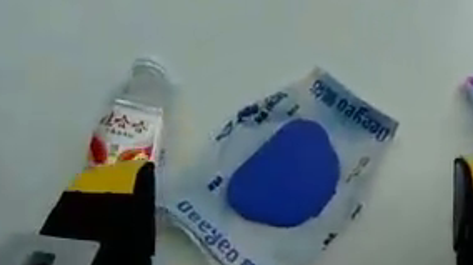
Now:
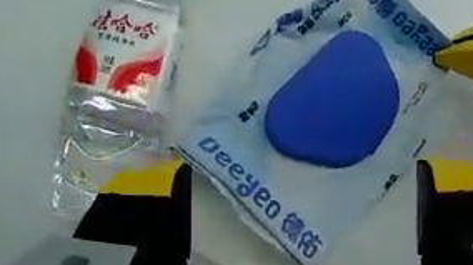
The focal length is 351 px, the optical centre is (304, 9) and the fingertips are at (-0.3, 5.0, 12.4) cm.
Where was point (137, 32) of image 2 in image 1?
[133, 128]
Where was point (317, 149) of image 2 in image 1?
[269, 212]
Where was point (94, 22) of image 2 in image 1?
[101, 120]
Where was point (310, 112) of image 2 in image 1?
[264, 184]
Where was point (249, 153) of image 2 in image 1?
[215, 214]
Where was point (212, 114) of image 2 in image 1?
[187, 184]
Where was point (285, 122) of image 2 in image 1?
[244, 192]
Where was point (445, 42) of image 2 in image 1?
[386, 119]
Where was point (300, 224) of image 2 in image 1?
out of view
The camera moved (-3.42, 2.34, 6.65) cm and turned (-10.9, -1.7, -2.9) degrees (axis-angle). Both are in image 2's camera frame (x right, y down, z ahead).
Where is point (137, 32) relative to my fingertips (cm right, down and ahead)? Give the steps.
In image 1: (133, 128)
Lens distortion: too large to triangulate
Estimated depth: about 15.4 cm
Right of the camera: about -8.0 cm
Down from the camera: about 1.1 cm
From the fingertips = (right, down, depth) - fingertips = (-8.0, 1.1, 15.4) - (-0.3, 5.0, 12.4) = (-7.7, -3.9, 3.0) cm
Between the fingers? no
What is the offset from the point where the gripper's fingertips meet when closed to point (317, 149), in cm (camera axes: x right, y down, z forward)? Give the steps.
In image 1: (269, 212)
Lens distortion: too large to triangulate
Estimated depth: about 19.9 cm
Right of the camera: about 0.8 cm
Down from the camera: about 8.3 cm
From the fingertips = (right, down, depth) - fingertips = (0.8, 8.3, 19.9) - (-0.3, 5.0, 12.4) = (1.1, 3.3, 7.5) cm
Between the fingers? no
